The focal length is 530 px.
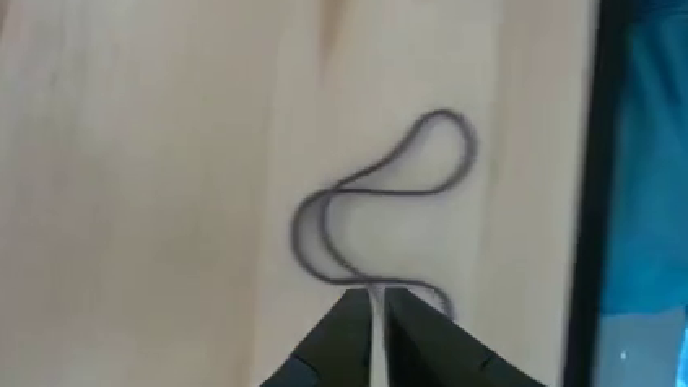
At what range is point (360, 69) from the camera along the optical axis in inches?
7.15

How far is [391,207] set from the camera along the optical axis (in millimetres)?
187

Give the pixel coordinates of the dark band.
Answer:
(383, 191)

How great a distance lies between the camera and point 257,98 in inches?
6.53

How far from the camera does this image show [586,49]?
0.751 ft

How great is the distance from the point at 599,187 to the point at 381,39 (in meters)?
0.122

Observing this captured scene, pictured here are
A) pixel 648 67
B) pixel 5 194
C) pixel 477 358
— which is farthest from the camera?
pixel 648 67

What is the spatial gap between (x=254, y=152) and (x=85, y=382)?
3.27 inches

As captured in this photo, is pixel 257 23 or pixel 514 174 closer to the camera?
pixel 257 23

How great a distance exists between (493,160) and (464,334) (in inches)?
5.38

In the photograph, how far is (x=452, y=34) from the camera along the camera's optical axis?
198 mm

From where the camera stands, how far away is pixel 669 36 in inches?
15.05

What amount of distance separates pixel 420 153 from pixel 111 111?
0.339ft

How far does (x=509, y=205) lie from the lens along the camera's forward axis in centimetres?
21.1

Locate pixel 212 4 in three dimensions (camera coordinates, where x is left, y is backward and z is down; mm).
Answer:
(39, -160, -56)

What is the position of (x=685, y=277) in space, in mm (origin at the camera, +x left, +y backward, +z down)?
(-261, -402, 64)

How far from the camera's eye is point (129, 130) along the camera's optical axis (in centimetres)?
14.9

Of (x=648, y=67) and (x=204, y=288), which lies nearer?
(x=204, y=288)
